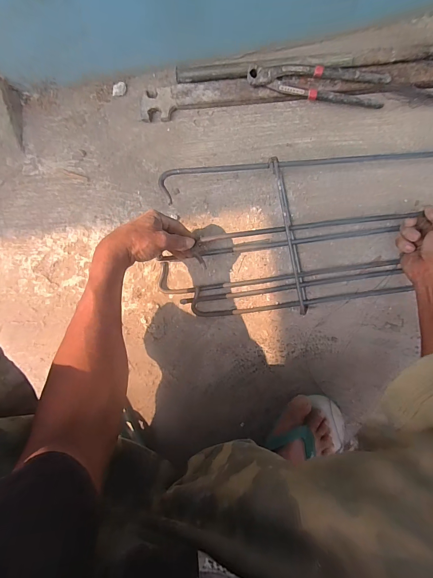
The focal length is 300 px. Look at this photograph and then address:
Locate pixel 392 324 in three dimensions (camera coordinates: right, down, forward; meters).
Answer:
(0.308, 0.062, 0.522)

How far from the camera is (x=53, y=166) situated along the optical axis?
53.2cm

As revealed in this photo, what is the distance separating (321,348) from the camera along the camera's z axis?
20.92 inches

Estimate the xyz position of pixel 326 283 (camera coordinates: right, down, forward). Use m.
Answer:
(0.197, -0.009, 0.533)

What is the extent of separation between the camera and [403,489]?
0.174m

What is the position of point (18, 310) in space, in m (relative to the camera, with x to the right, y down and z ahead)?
(-0.372, 0.040, 0.560)

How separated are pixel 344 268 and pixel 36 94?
24.52 inches

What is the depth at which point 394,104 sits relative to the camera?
1.613ft

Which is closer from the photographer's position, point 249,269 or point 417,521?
point 417,521

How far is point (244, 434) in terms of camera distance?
534mm

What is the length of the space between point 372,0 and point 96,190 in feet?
2.296

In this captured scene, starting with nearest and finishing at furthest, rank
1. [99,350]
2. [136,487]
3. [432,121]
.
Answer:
[99,350] < [136,487] < [432,121]

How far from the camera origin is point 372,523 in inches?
6.61

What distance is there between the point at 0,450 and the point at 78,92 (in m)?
0.557

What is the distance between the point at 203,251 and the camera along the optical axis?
1.777 ft

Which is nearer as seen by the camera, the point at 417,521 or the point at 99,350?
the point at 417,521

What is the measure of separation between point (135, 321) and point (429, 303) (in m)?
0.471

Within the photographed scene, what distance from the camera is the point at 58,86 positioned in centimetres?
52.1

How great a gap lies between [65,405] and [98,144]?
0.447 m

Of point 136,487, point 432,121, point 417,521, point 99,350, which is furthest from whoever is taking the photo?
point 432,121

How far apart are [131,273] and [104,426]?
29.5 cm

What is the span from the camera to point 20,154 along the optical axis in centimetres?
52.5

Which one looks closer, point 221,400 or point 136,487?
point 136,487
